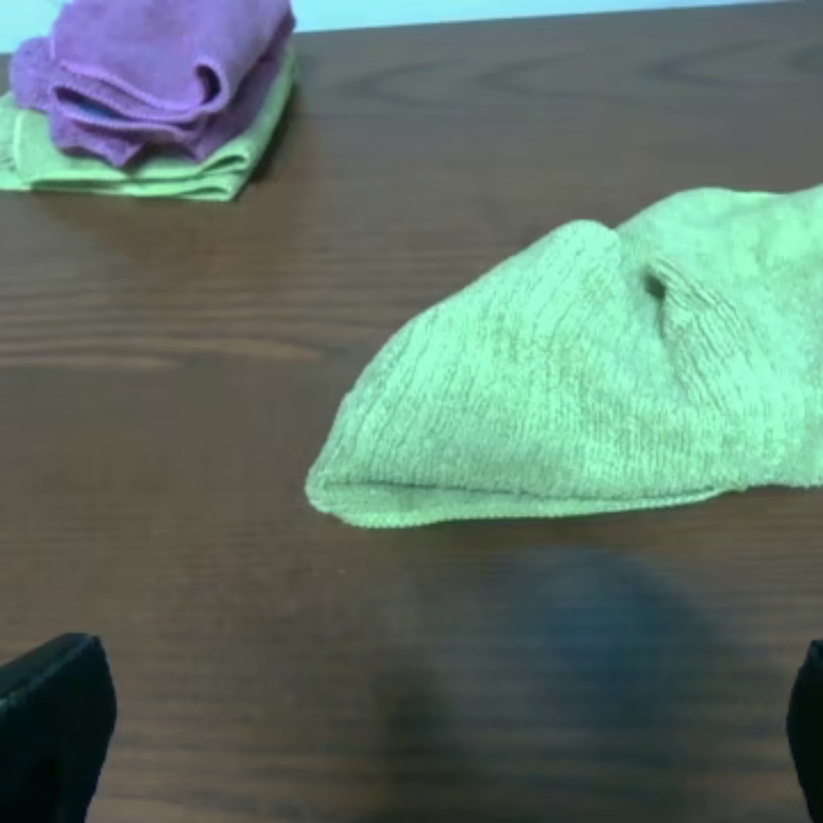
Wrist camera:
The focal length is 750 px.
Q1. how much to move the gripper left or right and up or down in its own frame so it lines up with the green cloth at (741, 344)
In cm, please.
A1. Right: 11.0 centimeters / down: 2.4 centimeters

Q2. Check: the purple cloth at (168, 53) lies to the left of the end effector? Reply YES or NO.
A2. YES

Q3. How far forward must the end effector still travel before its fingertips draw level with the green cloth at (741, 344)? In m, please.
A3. Approx. 0.183 meters

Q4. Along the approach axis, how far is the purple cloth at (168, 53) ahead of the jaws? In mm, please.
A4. Approx. 333 millimeters

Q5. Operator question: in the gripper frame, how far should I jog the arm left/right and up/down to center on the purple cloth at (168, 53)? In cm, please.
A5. Left: 13.5 centimeters / up: 7.2 centimeters

